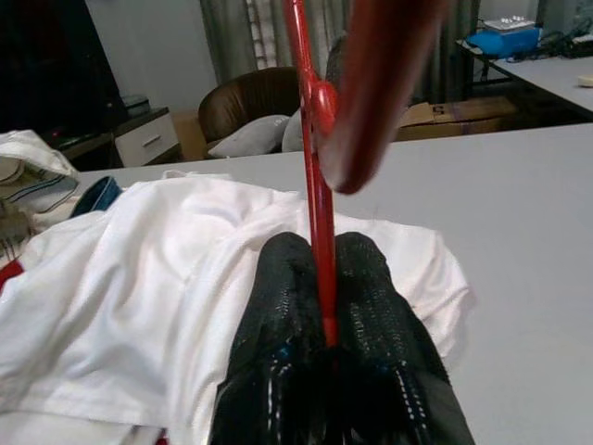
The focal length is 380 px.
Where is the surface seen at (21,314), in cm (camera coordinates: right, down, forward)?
(-14.4, 5.0, 20.3)

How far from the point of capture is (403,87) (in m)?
0.052

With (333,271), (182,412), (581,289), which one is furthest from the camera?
(581,289)

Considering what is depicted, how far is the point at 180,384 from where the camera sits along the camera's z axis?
196mm

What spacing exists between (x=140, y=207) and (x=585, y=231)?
418mm

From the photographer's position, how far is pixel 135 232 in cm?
27.4

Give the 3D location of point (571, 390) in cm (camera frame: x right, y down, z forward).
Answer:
(17.4, 10.5, 23.3)

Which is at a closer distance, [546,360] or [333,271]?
[333,271]

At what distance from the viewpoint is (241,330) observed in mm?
66

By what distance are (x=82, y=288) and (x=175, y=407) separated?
3.56 inches

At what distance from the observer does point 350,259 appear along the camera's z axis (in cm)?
7.7

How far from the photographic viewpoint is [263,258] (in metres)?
0.079

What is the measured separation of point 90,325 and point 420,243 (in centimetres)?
26.4

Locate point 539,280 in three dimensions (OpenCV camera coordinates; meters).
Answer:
(0.214, 0.051, 0.321)

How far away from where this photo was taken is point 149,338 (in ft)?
0.733

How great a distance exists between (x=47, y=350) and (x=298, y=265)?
7.65 inches

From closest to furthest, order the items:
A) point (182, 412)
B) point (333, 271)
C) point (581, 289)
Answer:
1. point (333, 271)
2. point (182, 412)
3. point (581, 289)

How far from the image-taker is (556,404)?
227 millimetres

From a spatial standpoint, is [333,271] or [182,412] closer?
[333,271]

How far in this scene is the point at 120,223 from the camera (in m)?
0.276

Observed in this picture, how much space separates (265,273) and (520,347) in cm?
26.7

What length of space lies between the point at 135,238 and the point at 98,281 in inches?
1.80
